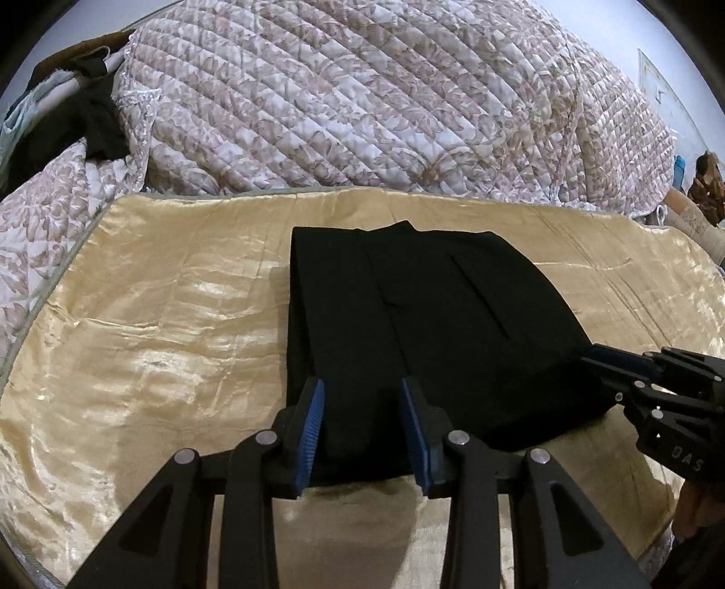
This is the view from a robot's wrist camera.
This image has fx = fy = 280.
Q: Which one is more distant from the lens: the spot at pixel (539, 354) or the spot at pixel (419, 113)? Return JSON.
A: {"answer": "spot at pixel (419, 113)"}
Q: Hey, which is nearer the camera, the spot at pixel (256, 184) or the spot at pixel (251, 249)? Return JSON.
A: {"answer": "spot at pixel (251, 249)"}
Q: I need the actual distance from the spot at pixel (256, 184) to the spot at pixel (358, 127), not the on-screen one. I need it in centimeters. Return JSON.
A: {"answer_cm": 17.0}
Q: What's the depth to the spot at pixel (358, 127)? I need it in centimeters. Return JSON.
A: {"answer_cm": 34.0}
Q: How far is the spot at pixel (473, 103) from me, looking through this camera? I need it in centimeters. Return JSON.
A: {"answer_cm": 31.0}
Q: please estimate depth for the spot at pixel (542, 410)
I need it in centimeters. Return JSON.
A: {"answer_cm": 11.2}
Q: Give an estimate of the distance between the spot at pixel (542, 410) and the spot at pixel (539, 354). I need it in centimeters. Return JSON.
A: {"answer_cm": 3.6}
